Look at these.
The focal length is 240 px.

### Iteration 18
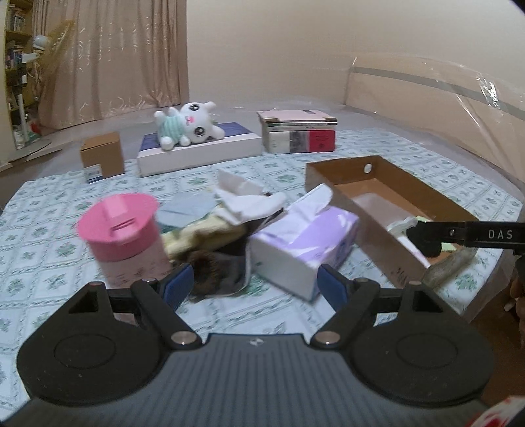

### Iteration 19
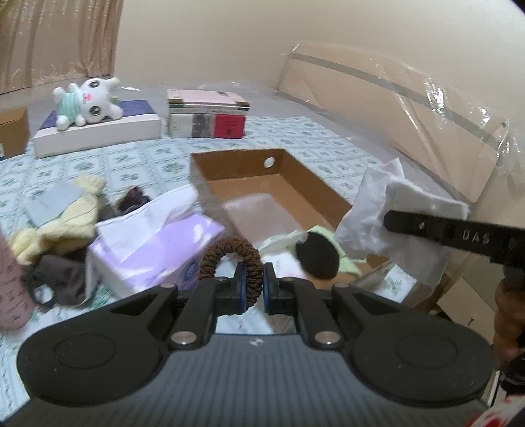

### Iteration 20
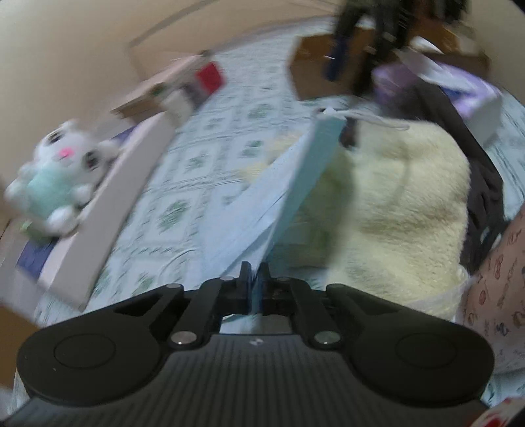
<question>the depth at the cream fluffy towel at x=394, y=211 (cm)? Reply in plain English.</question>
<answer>Measured from the camera, the cream fluffy towel at x=394, y=211 is 13.8cm away.</answer>
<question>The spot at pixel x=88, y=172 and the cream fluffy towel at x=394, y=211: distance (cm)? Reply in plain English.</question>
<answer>From the spot at pixel x=88, y=172 to the cream fluffy towel at x=394, y=211 it is 36.0cm.</answer>
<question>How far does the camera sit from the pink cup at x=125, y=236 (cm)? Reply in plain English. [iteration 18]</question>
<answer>The range from the camera to the pink cup at x=125, y=236 is 19.0cm.</answer>
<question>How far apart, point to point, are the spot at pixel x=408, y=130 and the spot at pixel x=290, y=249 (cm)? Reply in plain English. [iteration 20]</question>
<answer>Measured point to point, the spot at pixel x=408, y=130 and the spot at pixel x=290, y=249 are 12.8cm apart.</answer>
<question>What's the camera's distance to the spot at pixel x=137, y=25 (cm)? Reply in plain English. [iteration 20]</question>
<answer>Looking through the camera, the spot at pixel x=137, y=25 is about 119.8cm away.</answer>
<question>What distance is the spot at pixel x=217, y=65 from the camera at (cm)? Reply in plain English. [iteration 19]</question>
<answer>In camera coordinates, the spot at pixel x=217, y=65 has a depth of 142.3cm.</answer>
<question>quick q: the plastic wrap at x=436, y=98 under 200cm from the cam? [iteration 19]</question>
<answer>Yes.</answer>
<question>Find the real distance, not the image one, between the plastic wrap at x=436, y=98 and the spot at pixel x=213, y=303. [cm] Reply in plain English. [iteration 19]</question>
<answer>Between the plastic wrap at x=436, y=98 and the spot at pixel x=213, y=303, the distance is 138.0cm.</answer>
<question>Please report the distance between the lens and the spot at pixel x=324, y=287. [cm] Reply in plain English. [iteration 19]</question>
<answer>The spot at pixel x=324, y=287 has a depth from the camera of 32.4cm.</answer>
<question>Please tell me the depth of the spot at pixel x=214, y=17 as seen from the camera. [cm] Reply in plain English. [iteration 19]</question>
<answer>The spot at pixel x=214, y=17 has a depth from the camera of 118.7cm.</answer>
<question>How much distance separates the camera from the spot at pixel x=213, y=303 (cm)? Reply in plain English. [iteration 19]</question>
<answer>The estimated depth of the spot at pixel x=213, y=303 from the camera is 8.4cm.</answer>
